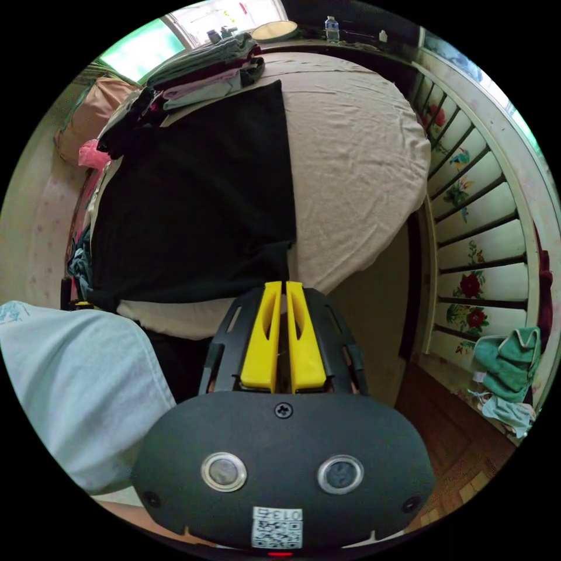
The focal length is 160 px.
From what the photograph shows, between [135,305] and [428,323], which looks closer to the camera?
[135,305]

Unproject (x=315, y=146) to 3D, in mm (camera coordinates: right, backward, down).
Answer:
(66, -256, -273)

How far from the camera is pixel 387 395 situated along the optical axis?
39.19 inches

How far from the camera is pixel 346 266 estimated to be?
244 millimetres

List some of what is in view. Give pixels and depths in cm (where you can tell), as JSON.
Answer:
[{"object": "beige bed sheet", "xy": [356, 152], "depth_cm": 24.2}, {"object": "green cloth", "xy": [508, 356]}, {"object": "black short sleeve shirt", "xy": [193, 198]}]

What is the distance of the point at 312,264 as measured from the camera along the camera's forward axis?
252mm

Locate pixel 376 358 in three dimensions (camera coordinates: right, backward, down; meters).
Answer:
(0.706, -1.043, 0.559)

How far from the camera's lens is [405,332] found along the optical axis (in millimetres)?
967

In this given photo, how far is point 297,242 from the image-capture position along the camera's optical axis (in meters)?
0.257

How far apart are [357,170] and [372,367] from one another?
1289 mm

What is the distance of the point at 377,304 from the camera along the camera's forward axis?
105.7cm

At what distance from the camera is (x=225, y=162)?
0.277 meters

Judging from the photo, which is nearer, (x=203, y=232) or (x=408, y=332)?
(x=203, y=232)

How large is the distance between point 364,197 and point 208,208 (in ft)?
0.936

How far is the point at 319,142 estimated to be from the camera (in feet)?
0.834

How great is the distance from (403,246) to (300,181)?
115.9 centimetres

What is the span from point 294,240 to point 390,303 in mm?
1108

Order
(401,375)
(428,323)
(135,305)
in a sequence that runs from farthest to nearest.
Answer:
(401,375)
(428,323)
(135,305)
